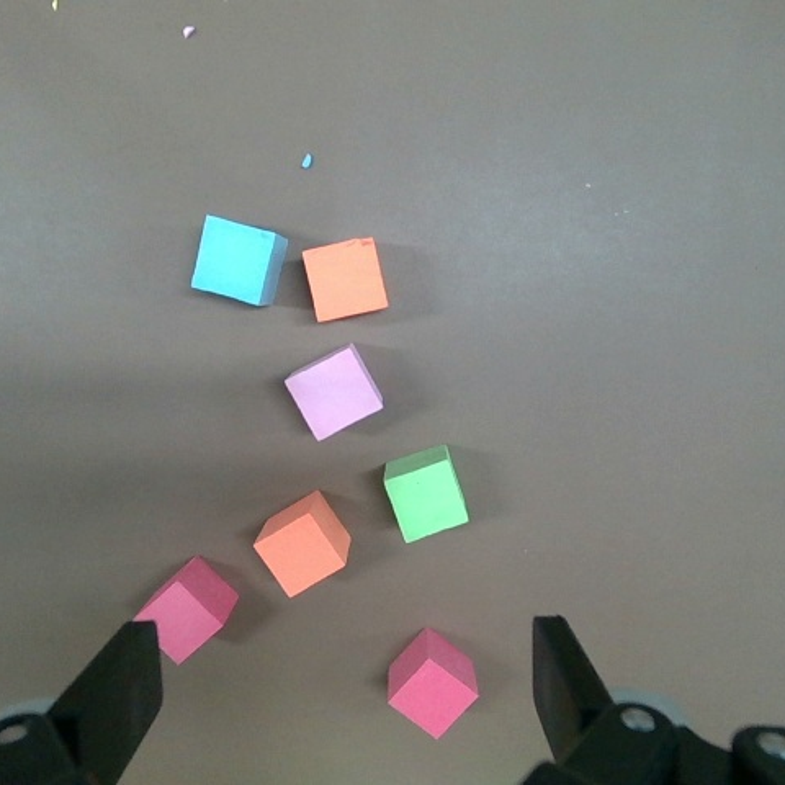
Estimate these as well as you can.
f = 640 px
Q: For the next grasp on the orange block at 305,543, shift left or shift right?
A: left
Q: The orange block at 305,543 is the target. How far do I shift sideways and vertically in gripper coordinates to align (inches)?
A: 2.3 in to the left and 4.5 in down
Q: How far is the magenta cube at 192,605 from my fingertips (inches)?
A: 17.6 in
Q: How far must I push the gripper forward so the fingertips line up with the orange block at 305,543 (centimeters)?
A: 37.9 cm
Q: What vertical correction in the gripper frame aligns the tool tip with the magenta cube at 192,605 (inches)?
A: 6.8 in down
